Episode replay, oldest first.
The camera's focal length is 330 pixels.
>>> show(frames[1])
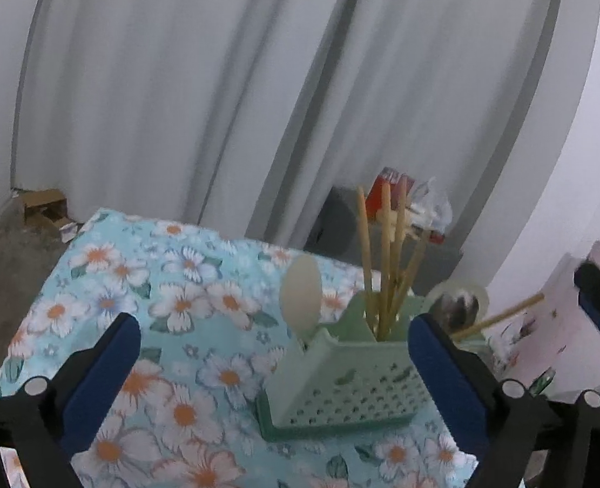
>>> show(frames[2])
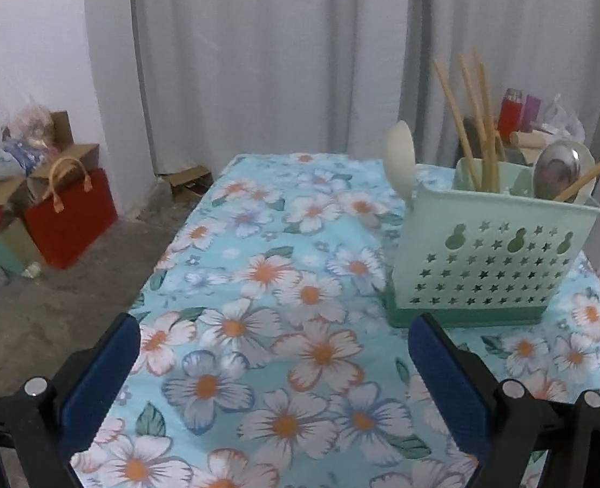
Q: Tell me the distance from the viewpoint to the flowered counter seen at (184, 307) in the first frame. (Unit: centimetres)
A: Roughly 34.2 centimeters.
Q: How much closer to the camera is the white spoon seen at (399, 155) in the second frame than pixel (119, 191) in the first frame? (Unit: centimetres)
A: 91.7 centimeters.
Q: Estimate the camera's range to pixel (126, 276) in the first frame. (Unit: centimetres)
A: Roughly 35.1 centimeters.
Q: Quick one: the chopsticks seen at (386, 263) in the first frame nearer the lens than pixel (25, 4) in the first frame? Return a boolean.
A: True
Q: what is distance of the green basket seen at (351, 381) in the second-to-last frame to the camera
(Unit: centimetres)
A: Roughly 24.4 centimeters.
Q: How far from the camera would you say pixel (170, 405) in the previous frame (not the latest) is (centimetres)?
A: Roughly 23.5 centimeters.
